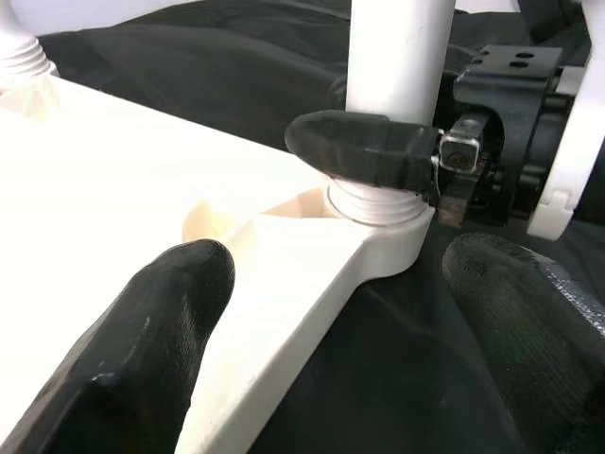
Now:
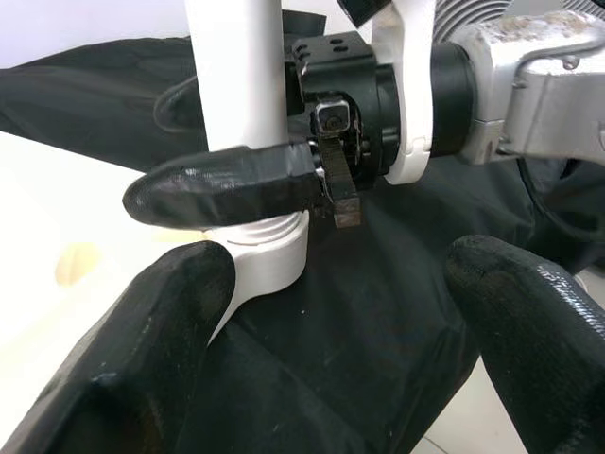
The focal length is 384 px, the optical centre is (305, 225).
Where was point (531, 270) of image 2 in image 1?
on the gripper
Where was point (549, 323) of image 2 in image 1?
on the gripper
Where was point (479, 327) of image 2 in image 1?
on the gripper
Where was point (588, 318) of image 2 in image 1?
on the gripper
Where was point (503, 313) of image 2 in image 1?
on the gripper
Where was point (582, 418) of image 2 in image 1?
on the gripper
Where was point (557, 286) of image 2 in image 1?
on the gripper
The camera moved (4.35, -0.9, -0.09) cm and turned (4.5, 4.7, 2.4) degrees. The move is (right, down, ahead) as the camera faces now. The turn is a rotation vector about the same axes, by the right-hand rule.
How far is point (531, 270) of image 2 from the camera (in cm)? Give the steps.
Same point in image 1: it moves with the camera, so can't triangulate
Estimated depth ≈ 7.2 cm
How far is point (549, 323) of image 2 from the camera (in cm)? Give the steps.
Same point in image 1: it moves with the camera, so can't triangulate
Estimated depth ≈ 6.2 cm
